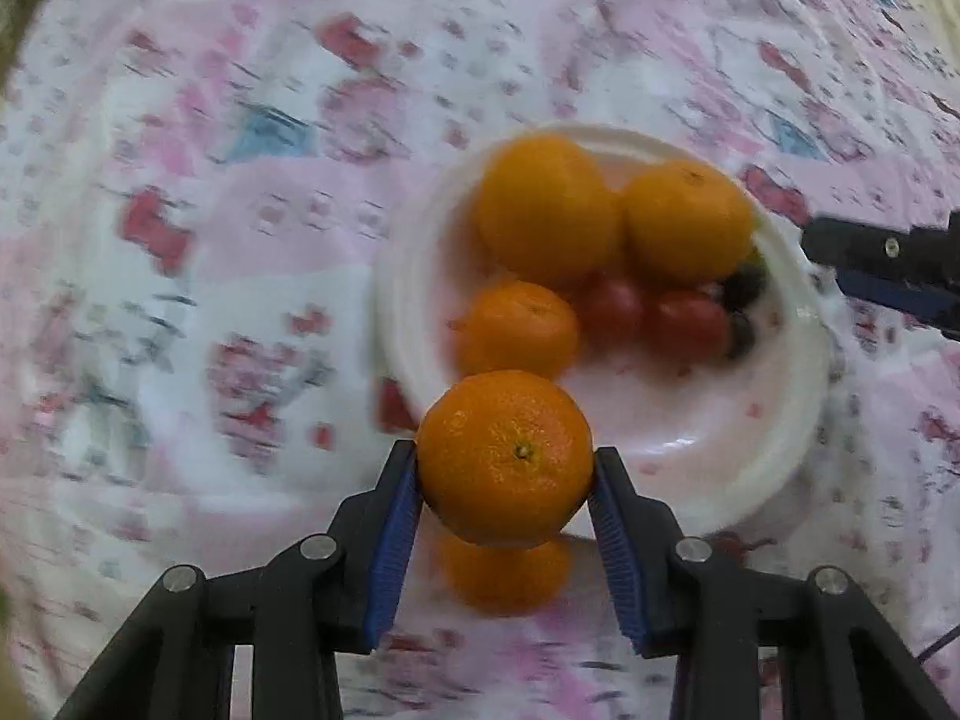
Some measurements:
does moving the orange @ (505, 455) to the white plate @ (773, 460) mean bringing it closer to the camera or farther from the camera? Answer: farther
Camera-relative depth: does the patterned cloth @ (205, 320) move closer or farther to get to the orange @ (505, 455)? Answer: closer
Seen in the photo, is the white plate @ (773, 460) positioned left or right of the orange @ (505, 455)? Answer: right
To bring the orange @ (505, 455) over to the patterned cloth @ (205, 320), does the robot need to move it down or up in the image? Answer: up
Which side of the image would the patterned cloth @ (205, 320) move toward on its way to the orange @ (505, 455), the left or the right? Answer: right
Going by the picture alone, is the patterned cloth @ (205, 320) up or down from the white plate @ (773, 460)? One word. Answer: up
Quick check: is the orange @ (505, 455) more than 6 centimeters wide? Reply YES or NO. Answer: NO
